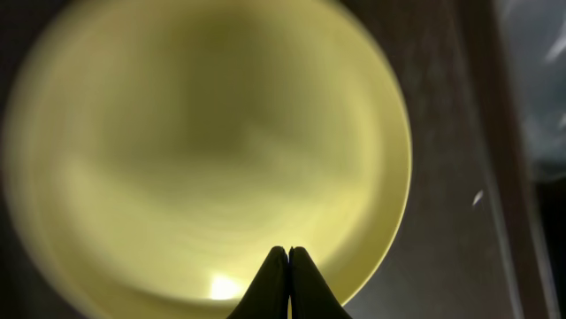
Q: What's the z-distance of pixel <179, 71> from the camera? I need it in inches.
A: Around 6.0 inches.
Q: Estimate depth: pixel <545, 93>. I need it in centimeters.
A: Around 17.7 centimeters.
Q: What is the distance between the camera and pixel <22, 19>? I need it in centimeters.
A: Around 14.1 centimeters.
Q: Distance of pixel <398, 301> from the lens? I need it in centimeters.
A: Around 17.5 centimeters.
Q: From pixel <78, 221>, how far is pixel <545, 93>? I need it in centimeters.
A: Around 28.0 centimeters.
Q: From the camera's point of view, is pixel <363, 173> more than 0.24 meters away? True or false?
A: False.
